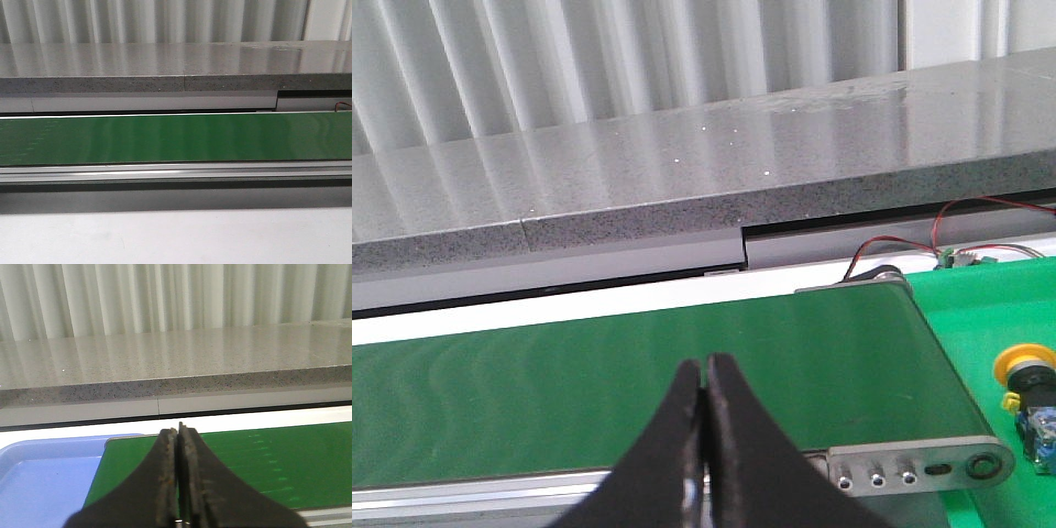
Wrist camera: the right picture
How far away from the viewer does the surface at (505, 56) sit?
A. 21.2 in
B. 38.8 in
B. 38.8 in
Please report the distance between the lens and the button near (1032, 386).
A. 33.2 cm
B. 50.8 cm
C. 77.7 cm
A. 33.2 cm
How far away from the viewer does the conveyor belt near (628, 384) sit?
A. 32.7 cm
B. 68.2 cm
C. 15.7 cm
A. 32.7 cm
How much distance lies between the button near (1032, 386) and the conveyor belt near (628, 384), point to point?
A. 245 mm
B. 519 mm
A. 245 mm
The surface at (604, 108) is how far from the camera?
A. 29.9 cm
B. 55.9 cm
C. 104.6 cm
C. 104.6 cm
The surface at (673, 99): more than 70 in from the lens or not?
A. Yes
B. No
B. No
